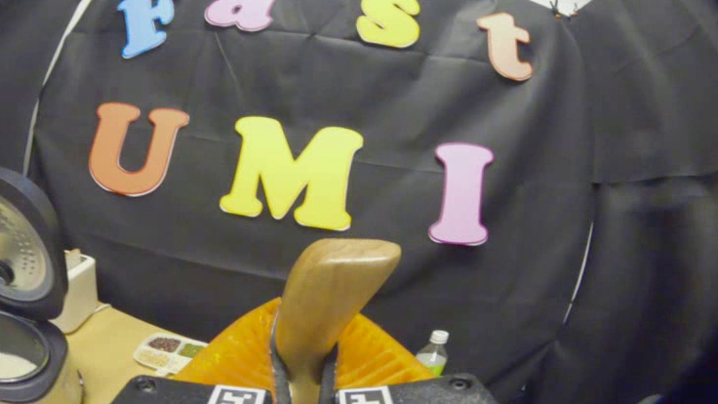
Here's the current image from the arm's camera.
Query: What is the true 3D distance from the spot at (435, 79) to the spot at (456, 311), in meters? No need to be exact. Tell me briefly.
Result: Taking depth into account, the spot at (435, 79) and the spot at (456, 311) are 0.74 meters apart.
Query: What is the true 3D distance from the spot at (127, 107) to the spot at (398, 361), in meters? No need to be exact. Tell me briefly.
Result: Taking depth into account, the spot at (127, 107) and the spot at (398, 361) are 0.98 meters apart.
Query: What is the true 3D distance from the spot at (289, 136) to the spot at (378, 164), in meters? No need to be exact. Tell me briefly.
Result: Taking depth into account, the spot at (289, 136) and the spot at (378, 164) are 0.25 meters apart.
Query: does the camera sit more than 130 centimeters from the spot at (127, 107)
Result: no
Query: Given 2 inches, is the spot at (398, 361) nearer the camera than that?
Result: no
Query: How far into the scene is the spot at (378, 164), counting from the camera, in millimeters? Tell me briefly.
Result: The depth of the spot at (378, 164) is 825 millimeters.
